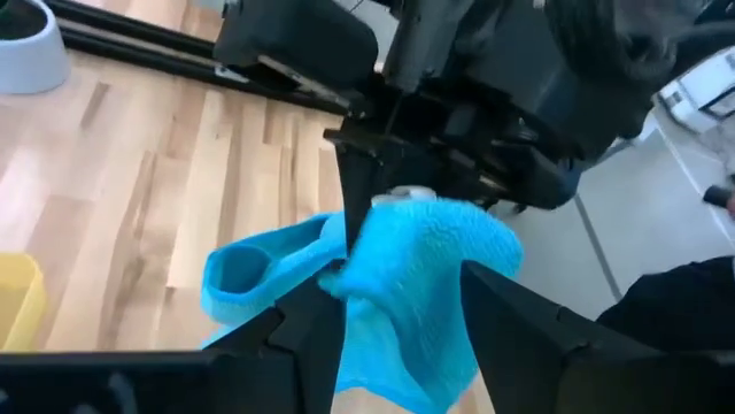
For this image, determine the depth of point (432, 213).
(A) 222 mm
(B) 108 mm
(B)
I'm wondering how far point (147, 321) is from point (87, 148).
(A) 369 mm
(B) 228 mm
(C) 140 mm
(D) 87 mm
(B)
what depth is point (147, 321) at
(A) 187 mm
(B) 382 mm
(B)
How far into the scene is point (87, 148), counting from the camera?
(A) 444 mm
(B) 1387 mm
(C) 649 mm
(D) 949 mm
(A)
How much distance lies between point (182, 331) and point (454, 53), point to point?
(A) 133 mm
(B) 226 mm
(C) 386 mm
(C)
